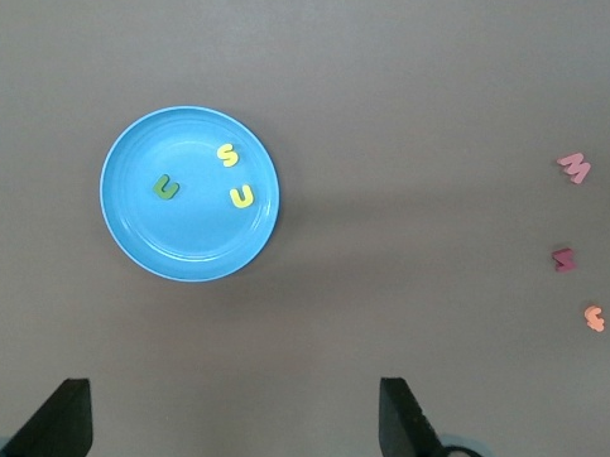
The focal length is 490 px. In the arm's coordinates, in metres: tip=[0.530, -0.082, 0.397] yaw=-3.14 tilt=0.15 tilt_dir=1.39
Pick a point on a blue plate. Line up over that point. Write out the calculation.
Blue plate: at (131, 216)
Where the gripper would land: (267, 177)
Offset right in the image ≈ -0.155 m
Offset up in the image ≈ -0.043 m
Image right, in the arm's axes = (cos(yaw), sin(yaw)) = (cos(-3.14), sin(-3.14)) = (-1.000, -0.002)
Image up, in the arm's axes = (-sin(yaw), cos(yaw)) = (0.002, -1.000)
Move = offset right × image right + offset up × image up = -0.155 × (-1.000, -0.002) + (-0.043) × (0.002, -1.000) = (0.155, 0.043) m
Goal = tip + move = (0.530, -0.082) + (0.155, 0.043) = (0.685, -0.039) m
Distance to move = √(0.155² + 0.043²) = 0.161 m
Lined up already (within 0.02 m)? 0.161 ≥ 0.02, so no
